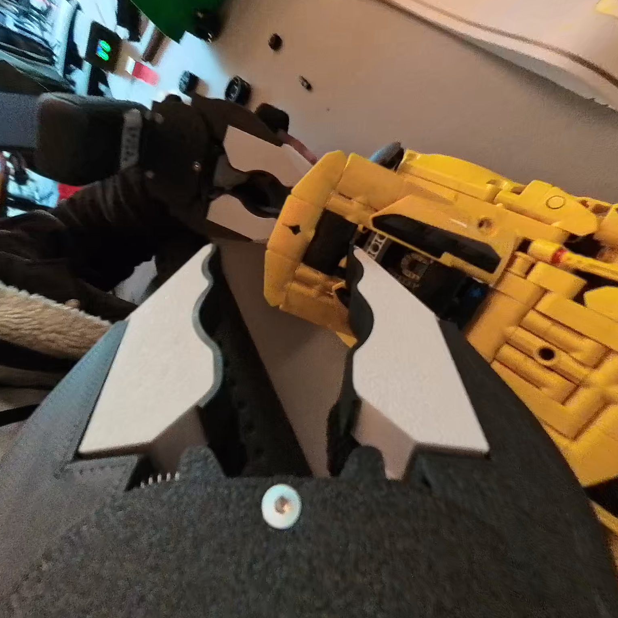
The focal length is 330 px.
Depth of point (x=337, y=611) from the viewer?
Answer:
Roughly 0.044 metres
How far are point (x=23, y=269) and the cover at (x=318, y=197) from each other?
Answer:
Roughly 0.375 metres
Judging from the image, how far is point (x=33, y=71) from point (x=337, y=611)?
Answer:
Roughly 3.688 metres
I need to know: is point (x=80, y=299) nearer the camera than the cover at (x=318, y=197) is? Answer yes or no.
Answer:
No
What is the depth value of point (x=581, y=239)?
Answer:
Roughly 0.137 metres
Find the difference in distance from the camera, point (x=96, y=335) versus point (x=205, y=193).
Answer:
Roughly 0.091 metres
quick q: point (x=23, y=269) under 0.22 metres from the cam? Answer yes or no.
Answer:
No
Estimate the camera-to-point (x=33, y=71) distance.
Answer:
Roughly 2.286 metres
